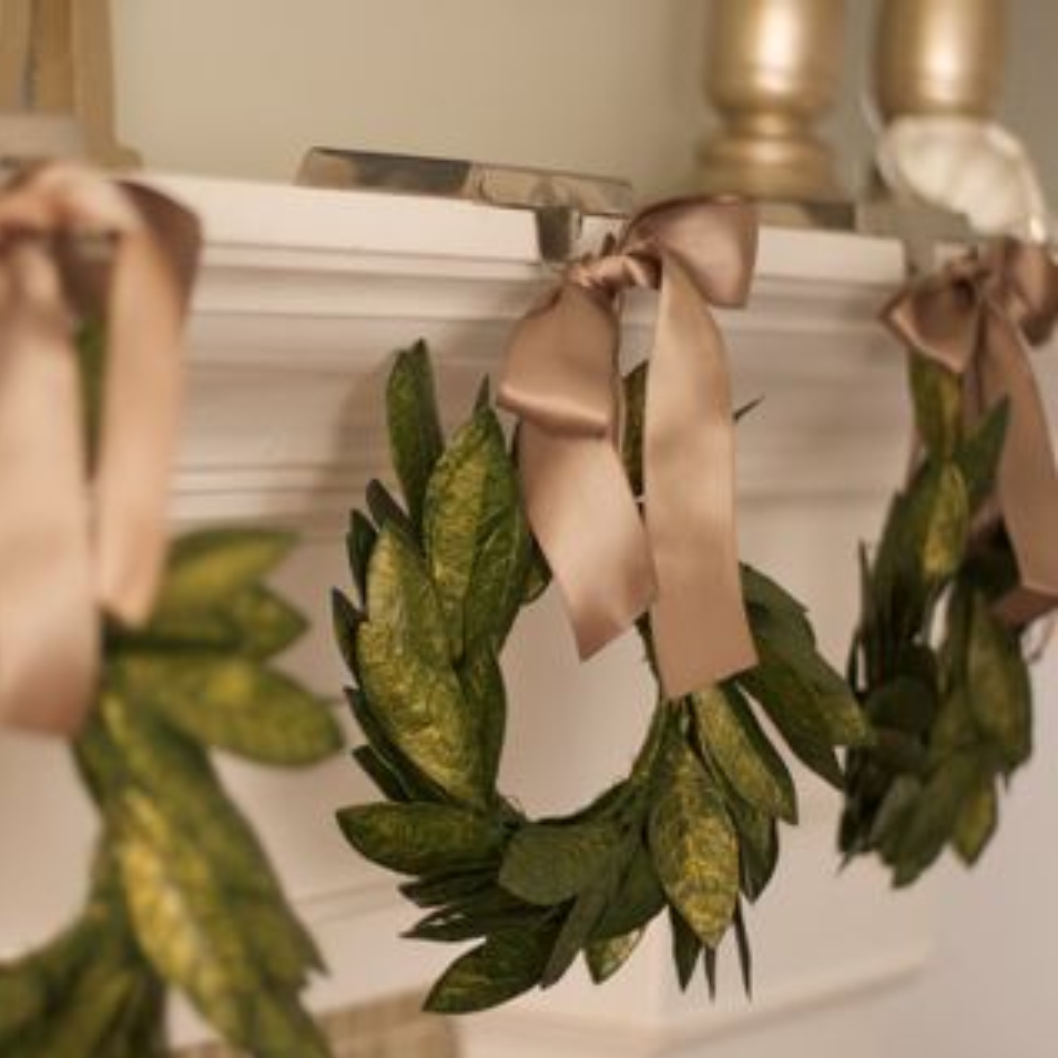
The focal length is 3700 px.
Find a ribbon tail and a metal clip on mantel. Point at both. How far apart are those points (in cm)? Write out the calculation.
Ribbon tail: pixel (34, 527), depth ~ 116.0 cm
Metal clip on mantel: pixel (484, 191), depth ~ 141.7 cm
Gap in the image plane ~ 20.9 cm
Depth gap = 141.7 - 116.0 = 25.7 cm
Total distance = sqrt(gap in the image plane**2 + depth gap**2) = sqrt(20.9**2 + 25.7**2) = 33.1 cm
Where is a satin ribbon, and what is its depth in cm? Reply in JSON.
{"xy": [28, 414], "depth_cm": 115.8}
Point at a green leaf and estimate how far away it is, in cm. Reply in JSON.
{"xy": [201, 886], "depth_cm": 120.5}
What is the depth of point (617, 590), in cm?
141.8
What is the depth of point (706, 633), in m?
1.430
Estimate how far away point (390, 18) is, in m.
1.707
